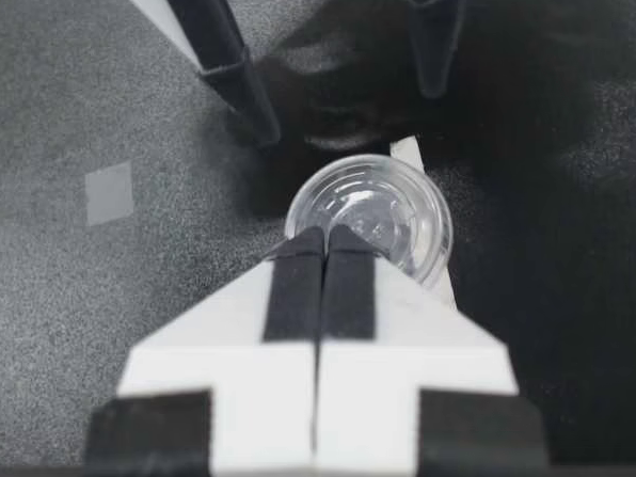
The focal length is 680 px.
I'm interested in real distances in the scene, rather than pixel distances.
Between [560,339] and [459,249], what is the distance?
1.57 inches

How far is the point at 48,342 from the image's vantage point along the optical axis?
23.8 cm

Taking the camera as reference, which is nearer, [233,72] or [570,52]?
[233,72]

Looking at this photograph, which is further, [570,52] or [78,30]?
[78,30]

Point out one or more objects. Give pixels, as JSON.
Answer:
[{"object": "dish", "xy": [377, 225]}]

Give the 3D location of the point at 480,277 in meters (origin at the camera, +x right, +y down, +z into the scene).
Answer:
(0.049, 0.012, 0.205)

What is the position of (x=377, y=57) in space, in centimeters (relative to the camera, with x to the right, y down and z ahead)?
(2.1, -6.3, 23.8)

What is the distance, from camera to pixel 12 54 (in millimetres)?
285

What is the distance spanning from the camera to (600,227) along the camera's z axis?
0.658 feet

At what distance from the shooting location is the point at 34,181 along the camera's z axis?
26.2 centimetres

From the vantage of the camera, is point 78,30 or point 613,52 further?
point 78,30

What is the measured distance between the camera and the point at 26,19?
11.38 inches

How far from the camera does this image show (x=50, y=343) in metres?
0.238

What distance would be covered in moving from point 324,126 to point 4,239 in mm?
129

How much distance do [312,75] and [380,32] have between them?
28 millimetres

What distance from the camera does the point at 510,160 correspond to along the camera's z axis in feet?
0.703

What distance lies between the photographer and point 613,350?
18.9cm

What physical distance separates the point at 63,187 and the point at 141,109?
4.2 cm
